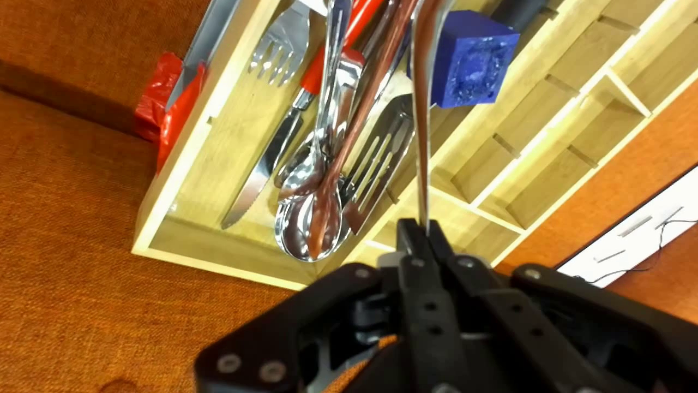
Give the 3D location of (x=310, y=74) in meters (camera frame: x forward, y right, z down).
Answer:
(0.245, -0.024, -0.076)

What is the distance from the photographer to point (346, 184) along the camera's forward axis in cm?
29.9

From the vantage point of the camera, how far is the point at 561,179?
35.9cm

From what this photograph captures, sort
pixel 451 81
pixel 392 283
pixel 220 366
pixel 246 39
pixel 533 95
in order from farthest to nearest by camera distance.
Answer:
pixel 533 95, pixel 451 81, pixel 246 39, pixel 392 283, pixel 220 366

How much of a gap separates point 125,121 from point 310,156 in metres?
0.207

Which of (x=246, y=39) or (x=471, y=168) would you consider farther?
(x=471, y=168)

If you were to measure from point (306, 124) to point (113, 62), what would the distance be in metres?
0.192

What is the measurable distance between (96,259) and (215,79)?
0.151 m

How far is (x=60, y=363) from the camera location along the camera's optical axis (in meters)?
0.231

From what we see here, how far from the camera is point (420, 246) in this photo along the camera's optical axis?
0.141m

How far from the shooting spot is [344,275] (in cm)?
11.9

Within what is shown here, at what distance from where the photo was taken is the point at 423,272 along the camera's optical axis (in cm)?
12.2

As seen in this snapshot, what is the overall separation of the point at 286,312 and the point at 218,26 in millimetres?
293

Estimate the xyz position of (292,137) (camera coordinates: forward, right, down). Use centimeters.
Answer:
(27.4, -3.9, -4.2)

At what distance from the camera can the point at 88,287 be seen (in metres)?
0.257

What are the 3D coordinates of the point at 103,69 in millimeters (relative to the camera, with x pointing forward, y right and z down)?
(338, -208, -109)

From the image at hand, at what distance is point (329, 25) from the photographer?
219mm

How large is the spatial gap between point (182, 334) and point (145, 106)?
0.684ft

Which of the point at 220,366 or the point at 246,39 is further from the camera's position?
the point at 246,39

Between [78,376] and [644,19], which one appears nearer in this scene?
[78,376]

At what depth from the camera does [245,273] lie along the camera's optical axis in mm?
306

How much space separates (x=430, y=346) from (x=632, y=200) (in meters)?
0.773

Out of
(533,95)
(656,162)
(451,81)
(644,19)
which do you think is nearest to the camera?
(451,81)
